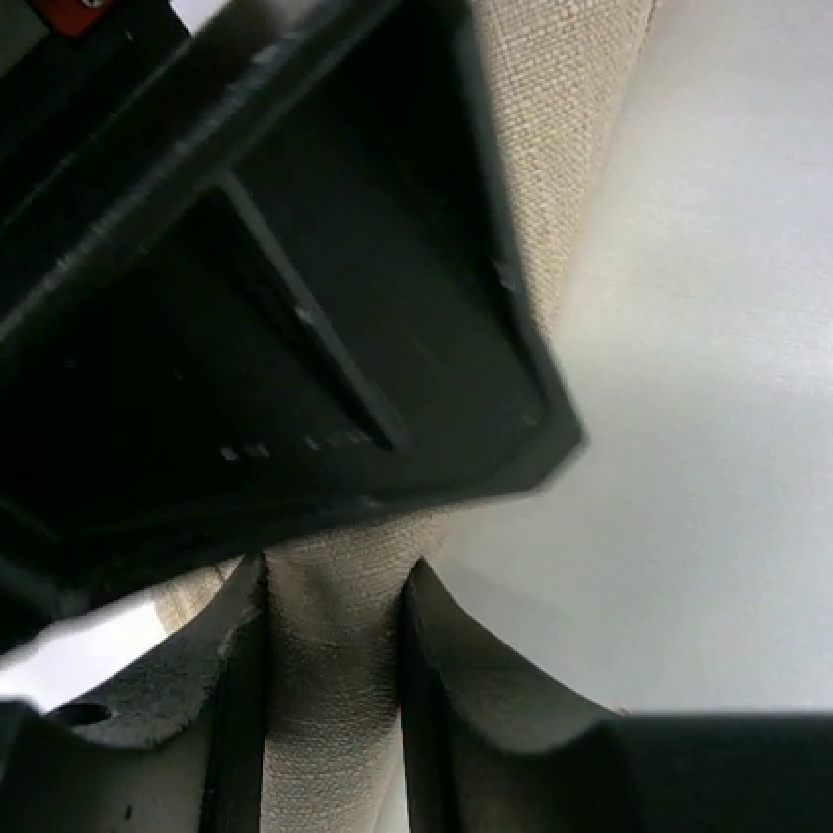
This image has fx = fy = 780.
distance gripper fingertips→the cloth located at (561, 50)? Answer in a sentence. The cloth lies roughly 0.094 m from the fingertips.
